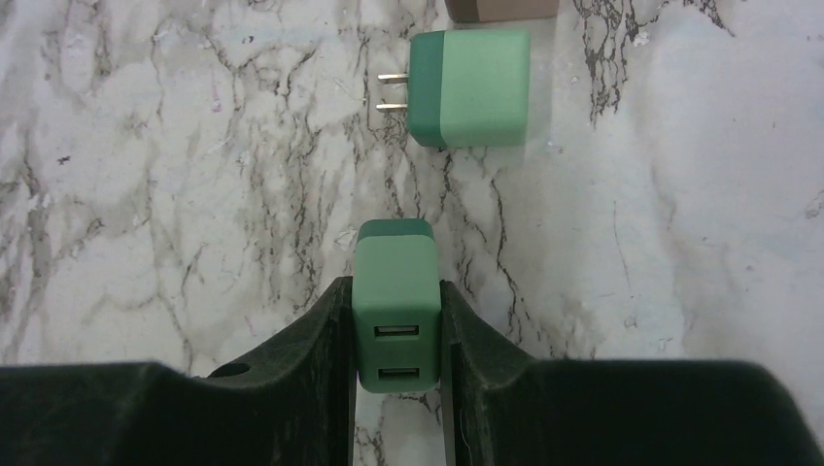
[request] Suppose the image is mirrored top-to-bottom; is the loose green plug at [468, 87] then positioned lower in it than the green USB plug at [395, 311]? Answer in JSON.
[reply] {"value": "yes"}
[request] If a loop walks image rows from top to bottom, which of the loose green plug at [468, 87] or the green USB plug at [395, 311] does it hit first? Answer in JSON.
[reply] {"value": "the loose green plug"}
